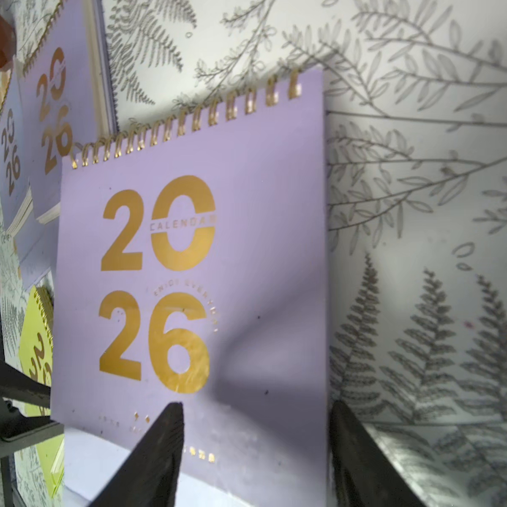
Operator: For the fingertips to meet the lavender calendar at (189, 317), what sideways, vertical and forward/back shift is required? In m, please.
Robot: 0.026 meters to the left, then 0.014 meters up, then 0.031 meters forward
